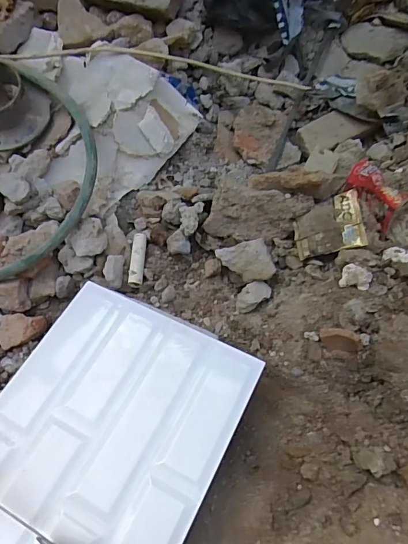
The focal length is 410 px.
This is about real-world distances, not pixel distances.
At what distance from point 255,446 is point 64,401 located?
0.270 metres

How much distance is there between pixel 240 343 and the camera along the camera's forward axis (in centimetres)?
64.7

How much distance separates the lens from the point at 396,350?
0.555 metres

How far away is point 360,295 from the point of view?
579 mm

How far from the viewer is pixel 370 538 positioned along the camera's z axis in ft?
1.665

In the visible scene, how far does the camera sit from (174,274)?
686 mm

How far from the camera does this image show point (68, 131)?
699 mm

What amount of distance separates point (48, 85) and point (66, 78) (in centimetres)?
4.8

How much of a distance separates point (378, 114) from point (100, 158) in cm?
47.2

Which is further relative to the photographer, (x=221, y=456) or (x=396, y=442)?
(x=396, y=442)

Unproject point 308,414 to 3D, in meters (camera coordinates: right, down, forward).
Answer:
(0.151, 0.206, 0.593)

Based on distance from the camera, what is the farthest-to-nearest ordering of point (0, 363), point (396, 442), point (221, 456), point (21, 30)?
point (21, 30), point (0, 363), point (396, 442), point (221, 456)

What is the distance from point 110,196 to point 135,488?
17.55 inches

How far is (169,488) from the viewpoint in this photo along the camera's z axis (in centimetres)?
48.1

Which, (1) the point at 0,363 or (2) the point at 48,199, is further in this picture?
(2) the point at 48,199

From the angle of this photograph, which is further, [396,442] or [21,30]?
[21,30]

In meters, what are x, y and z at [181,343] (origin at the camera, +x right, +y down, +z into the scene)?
(-0.032, 0.100, 0.575)

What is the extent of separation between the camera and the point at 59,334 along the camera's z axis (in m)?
0.590

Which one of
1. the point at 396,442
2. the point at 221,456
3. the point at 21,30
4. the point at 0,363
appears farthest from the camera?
the point at 21,30

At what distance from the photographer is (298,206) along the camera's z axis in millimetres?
637

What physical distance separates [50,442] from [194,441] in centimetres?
18.1

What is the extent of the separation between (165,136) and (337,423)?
0.530 meters

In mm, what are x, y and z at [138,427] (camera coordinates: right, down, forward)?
(-84, 198, 519)
